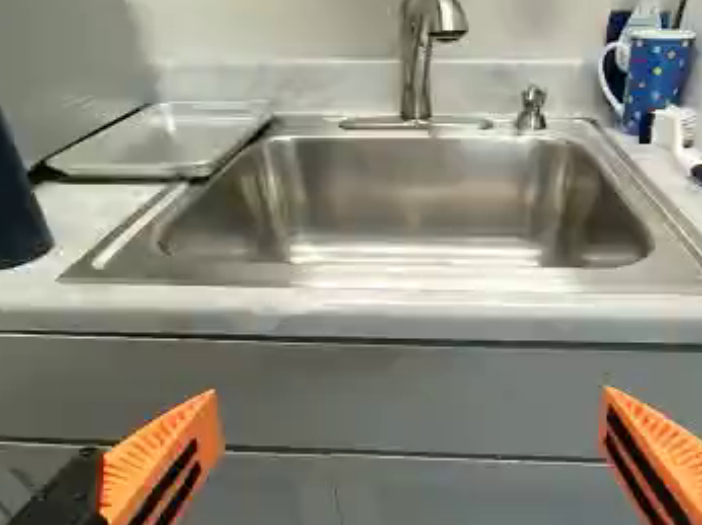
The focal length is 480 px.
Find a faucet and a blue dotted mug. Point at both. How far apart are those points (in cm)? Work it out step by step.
Faucet: at (435, 19), depth ≈ 54.5 cm
Blue dotted mug: at (660, 51), depth ≈ 64.9 cm
Offset across the image ≈ 31.2 cm
Depth offset = 64.9 - 54.5 = 10.4 cm
Total distance = √(offset across the image² + depth offset²) = √(31.2² + 10.4²) = 32.9 cm
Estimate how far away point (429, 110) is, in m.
0.750
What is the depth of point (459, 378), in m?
0.425
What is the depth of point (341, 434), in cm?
47.1
